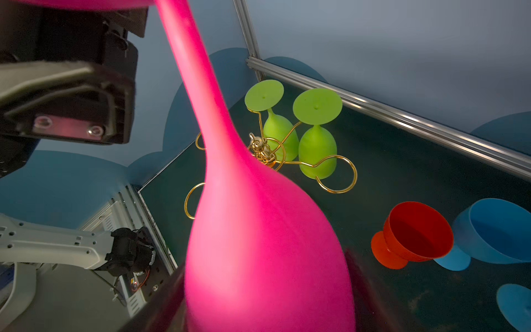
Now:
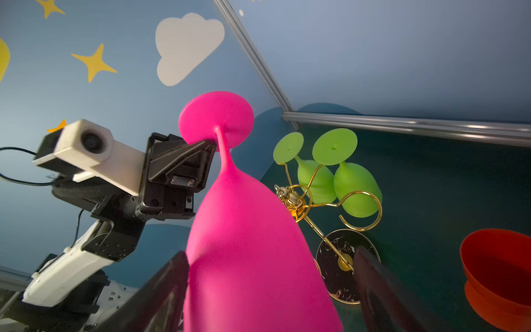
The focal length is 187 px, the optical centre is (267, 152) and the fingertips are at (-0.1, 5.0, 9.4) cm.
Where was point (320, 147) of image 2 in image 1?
[302, 103]
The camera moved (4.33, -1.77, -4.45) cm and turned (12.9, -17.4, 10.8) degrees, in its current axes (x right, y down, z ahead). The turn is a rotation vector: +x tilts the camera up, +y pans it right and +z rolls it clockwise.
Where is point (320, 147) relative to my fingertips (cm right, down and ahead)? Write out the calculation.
In image 1: (302, 103)
Lens distortion: small
With the camera's turn undone = (302, 103) rotated by (-12.9, 17.4, -10.8) degrees = (357, 132)
Parallax in x = 357 - 320 = 37 px
Pixels from centre = 357 - 267 = 90 px
Depth = (focal length * move right - pixels from centre * move ahead) / parallax = (187 * 4.33 - 90 * (-4.45)) / 37 = (809.71 - (-400.5)) / 37 = 1210.21 / 37 = 32.7 cm
Right of the camera = (x - centre x) * depth / focal length = (320 - 267) * 32.7 / 187 = 9.3 cm
Down from the camera = (y - centre y) * depth / focal length = (147 - 152) * 32.7 / 187 = -0.9 cm
From the fingertips = (right, down, depth) - fingertips = (9.3, -0.9, 32.7) - (-0.1, 5.0, 9.4) = (9.4, -5.9, 23.3) cm
Would the fingertips close on that exact spot? no
